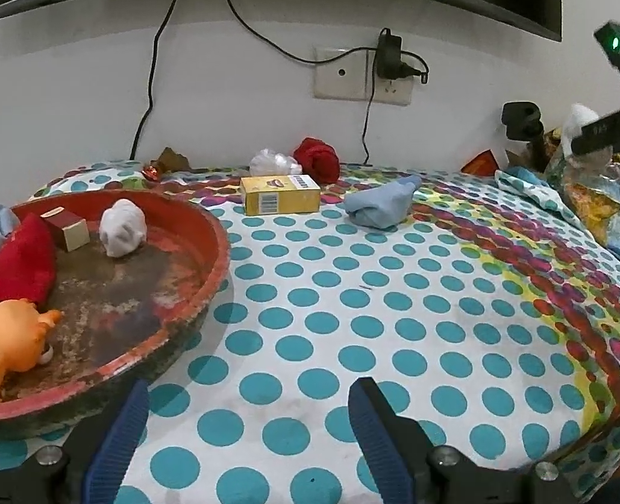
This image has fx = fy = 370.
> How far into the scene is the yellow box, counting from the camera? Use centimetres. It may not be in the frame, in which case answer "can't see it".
41
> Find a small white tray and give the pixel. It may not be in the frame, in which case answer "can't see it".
can't see it
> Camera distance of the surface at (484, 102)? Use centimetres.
61
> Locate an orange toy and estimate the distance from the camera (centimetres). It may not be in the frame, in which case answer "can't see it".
(3, 346), 15 cm
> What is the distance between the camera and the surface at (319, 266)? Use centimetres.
33
